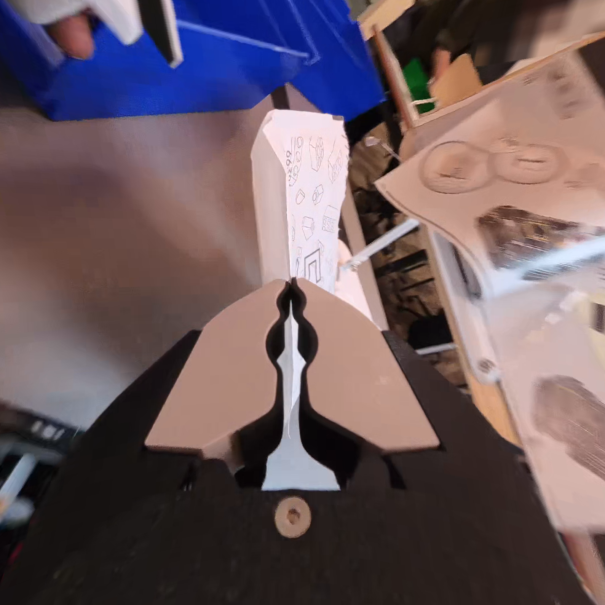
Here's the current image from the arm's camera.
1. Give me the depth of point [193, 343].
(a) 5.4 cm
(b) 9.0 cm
(b)
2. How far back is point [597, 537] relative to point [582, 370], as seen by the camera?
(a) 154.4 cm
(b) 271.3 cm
(a)
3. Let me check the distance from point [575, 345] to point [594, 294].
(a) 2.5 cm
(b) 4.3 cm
(b)
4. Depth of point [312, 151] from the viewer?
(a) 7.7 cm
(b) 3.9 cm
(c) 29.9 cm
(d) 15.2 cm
(d)
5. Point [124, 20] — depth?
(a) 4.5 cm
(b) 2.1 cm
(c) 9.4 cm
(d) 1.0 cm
(c)
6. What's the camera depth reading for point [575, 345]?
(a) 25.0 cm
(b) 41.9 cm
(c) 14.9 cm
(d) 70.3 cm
(a)
